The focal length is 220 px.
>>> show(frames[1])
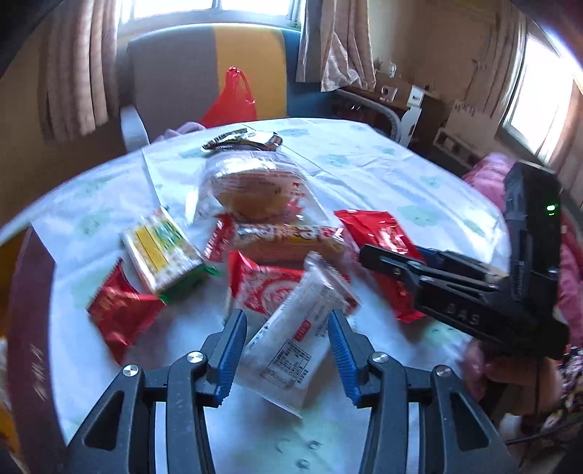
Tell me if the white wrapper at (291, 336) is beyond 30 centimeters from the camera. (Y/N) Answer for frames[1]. N
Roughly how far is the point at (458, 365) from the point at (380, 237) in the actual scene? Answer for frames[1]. about 13.3 centimeters
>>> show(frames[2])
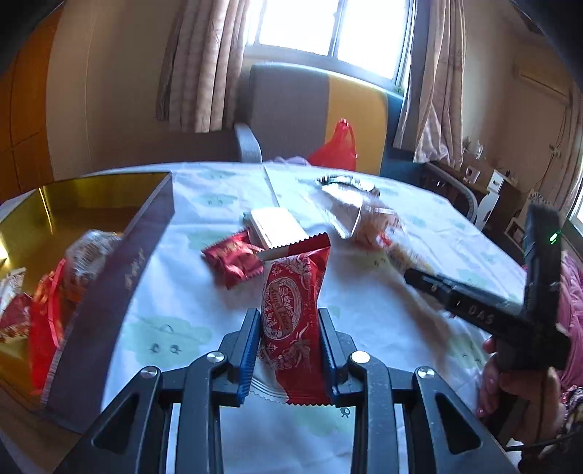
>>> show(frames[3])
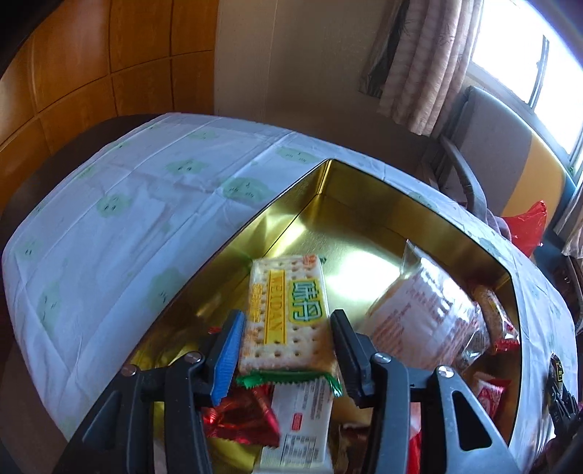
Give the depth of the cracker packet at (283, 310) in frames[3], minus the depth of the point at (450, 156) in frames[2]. -106.8 centimeters
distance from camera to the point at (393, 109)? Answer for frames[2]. about 99.0 centimeters
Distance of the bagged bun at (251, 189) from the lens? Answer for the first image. about 17.0 centimeters
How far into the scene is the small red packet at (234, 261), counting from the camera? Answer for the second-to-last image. about 18.2 centimeters
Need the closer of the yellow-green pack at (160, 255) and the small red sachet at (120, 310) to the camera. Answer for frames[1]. the small red sachet
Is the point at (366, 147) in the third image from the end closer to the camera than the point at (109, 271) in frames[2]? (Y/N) N
